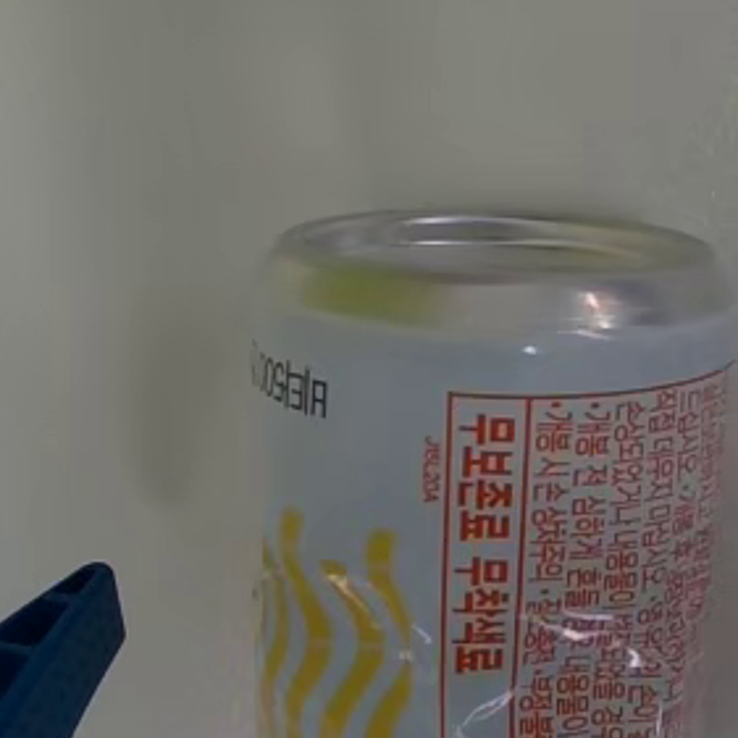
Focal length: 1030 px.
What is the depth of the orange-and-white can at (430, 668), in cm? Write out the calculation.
Real span: about 4.5 cm
Endpoints: (261, 668), (697, 668)
Span in pixels = 697 - 261 = 436 px
Depth = focal length * real span / span in pixels = 1030 * 4.5 / 436 = 10.6 cm
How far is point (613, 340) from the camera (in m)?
0.092
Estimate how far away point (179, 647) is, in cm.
15.4
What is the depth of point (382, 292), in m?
0.093
